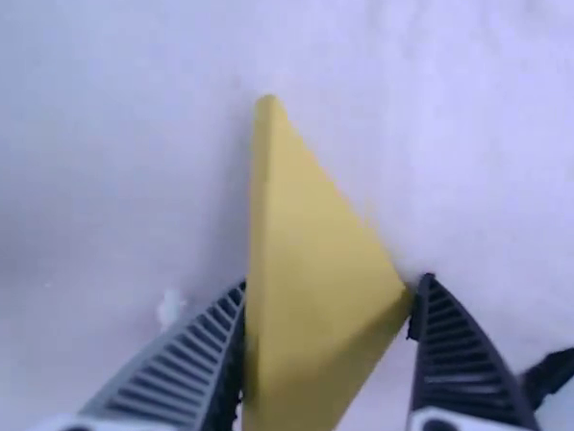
What's the camera's distance to the yellow triangle located at (297,223) in m? Leave out the unit. -> 0.105
Report the point-to-point distance between the point at (535,320) and the yellow triangle located at (297,223). Answer in m. Leave out the unit. -> 0.081
Could you check if the point at (317,284) is closer to the camera than 0.22 meters? -> Yes.
distance from camera to the point at (298,34) in m? Leave out the unit. -> 0.100
Could you tell me how far apart the point at (253,40) and the point at (169,38) really are in m? Leave out the unit. -> 0.020
Which object has the greater depth, the point at (253,40) or the point at (535,320)? -> point at (535,320)
